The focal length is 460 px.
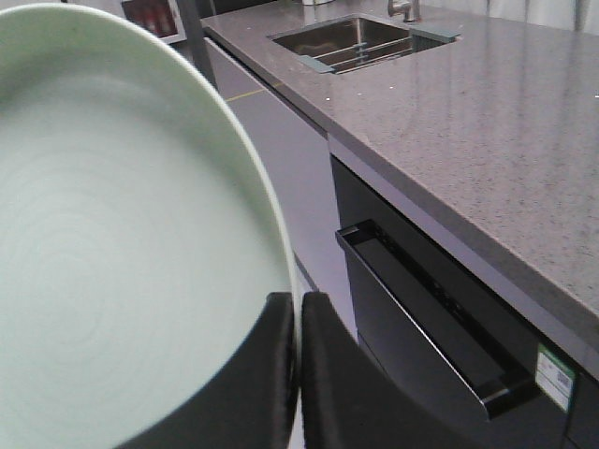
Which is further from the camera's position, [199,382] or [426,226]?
[426,226]

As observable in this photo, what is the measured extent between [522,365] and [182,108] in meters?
0.556

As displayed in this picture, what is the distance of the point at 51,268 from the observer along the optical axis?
6.36 inches

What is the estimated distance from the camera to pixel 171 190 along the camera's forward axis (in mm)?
160

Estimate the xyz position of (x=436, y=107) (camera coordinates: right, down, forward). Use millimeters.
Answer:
(245, -186, 824)

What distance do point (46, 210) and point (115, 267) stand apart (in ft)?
0.104

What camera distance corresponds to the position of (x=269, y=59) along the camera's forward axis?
1.311 meters

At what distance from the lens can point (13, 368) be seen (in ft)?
0.544

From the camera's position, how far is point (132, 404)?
0.514 ft

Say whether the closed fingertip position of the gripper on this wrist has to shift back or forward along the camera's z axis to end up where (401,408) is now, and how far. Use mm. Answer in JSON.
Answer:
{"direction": "back", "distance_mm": 52}

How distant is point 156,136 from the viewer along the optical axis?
0.522 feet

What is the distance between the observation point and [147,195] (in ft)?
0.525

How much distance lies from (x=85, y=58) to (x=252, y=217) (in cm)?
7.7

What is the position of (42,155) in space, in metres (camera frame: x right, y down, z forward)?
(-0.089, -0.020, 0.162)

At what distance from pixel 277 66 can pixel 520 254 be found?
90.8cm

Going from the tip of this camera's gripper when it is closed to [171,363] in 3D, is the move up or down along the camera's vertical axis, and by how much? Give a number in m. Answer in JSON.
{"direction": "down", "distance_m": 0.021}

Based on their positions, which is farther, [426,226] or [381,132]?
[381,132]

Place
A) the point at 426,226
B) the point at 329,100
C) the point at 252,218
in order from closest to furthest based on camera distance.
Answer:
1. the point at 252,218
2. the point at 426,226
3. the point at 329,100

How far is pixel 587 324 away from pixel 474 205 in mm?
183

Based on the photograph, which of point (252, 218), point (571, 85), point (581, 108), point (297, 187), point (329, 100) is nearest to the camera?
point (252, 218)

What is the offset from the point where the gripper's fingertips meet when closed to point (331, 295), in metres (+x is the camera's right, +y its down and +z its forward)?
(0.100, 0.220, 1.261)

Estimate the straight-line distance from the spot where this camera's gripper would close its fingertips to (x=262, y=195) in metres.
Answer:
0.041

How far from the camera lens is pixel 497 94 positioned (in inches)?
32.45

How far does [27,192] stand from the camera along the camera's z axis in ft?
0.534

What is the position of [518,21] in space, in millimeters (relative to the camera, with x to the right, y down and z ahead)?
(557, -481, 1175)

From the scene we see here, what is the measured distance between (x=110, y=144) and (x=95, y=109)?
13 millimetres

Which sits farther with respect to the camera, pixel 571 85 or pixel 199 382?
pixel 571 85
